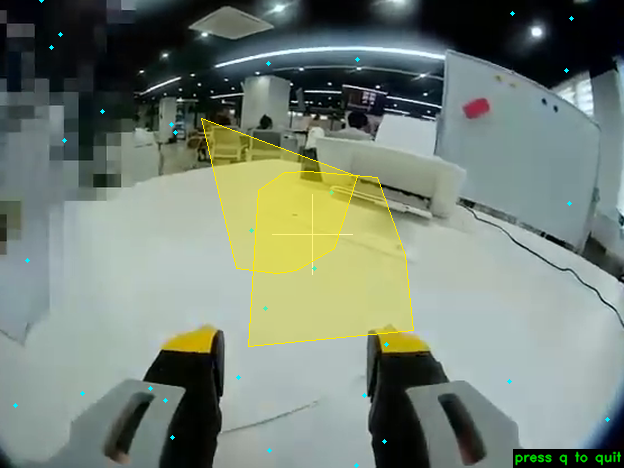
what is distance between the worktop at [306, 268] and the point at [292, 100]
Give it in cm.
581.1cm

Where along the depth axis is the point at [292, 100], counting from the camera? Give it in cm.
506.6cm

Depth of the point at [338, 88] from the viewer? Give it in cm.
472.5cm

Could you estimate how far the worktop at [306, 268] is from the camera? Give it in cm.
28.8cm

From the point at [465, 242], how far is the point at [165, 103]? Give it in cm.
576.1cm

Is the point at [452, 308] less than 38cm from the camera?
yes

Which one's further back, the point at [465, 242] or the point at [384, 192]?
the point at [384, 192]

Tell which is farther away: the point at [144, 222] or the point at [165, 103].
the point at [165, 103]

